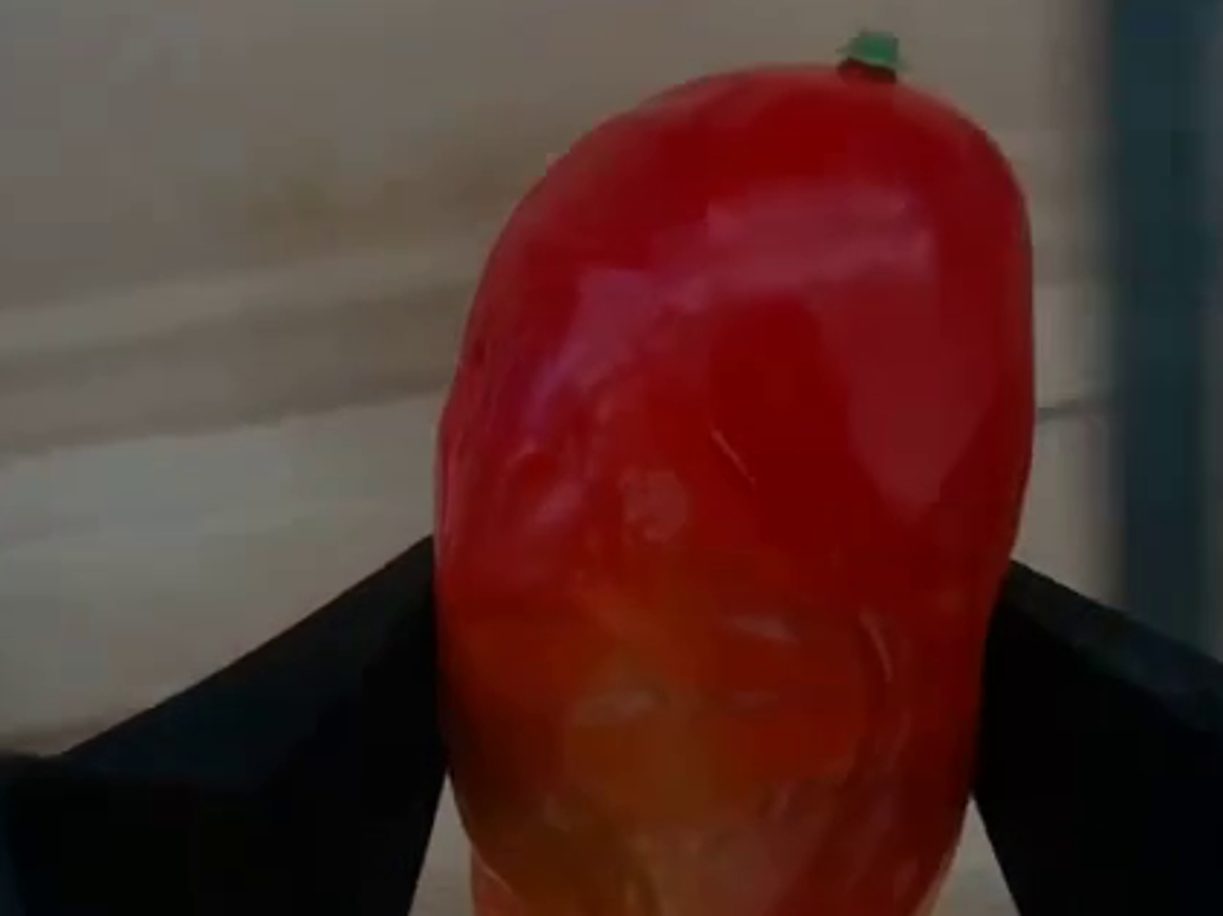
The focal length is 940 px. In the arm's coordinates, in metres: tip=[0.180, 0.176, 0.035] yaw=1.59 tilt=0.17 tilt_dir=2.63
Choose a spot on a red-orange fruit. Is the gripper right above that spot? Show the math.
Red-orange fruit: at (735, 478)
Where the gripper would land: (709, 591)
Gap right in the image: about -0.005 m (measured parallel to the ground, though from here the point appears right of the landing spot)
Gap up in the image: about 0.022 m
Image right, in the arm's axes = (cos(yaw), sin(yaw)) = (cos(1.59), sin(1.59)) = (-0.019, 1.000)
Image up, in the arm's axes = (-sin(yaw), cos(yaw)) = (-1.000, -0.019)
Move = gap right * image right + gap up * image up = -0.005 * (-0.019, 1.000) + 0.022 * (-1.000, -0.019) = (-0.022, -0.005) m
Target = tip + move = (0.180, 0.176) + (-0.022, -0.005) = (0.158, 0.171) m
Length of the move = sqrt((-0.022)^2 + (-0.005)^2) = 0.023 m
Lined up (within 0.02 m)? 0.023 >= 0.02, so no
